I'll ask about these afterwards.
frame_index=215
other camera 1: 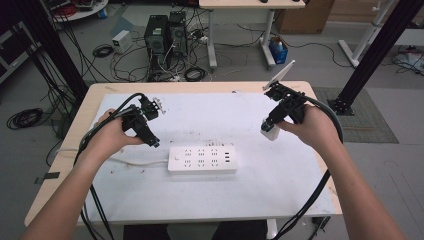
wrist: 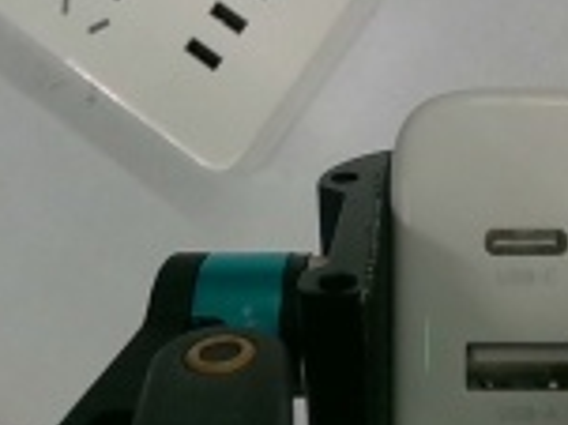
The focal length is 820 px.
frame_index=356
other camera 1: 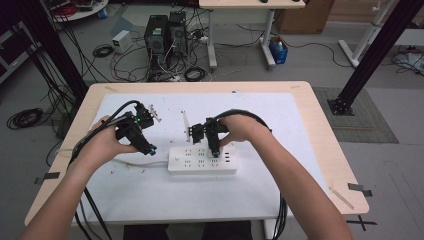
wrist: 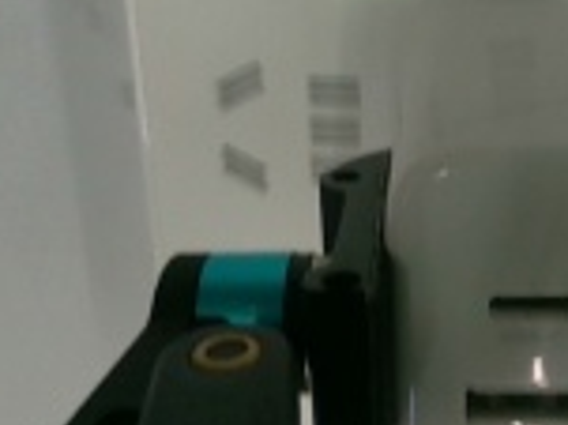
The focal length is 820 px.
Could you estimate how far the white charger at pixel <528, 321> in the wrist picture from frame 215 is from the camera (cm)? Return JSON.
{"result_cm": 9.2}
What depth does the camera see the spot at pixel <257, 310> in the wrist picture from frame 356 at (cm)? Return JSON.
{"result_cm": 8.6}
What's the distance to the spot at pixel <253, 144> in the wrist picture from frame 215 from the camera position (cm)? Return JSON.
{"result_cm": 26.4}
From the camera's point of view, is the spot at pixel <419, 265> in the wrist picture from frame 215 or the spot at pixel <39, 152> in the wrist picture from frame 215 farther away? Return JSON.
{"result": "spot at pixel <39, 152> in the wrist picture from frame 215"}
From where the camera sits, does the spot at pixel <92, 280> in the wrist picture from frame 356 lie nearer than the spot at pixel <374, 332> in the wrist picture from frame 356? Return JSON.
{"result": false}
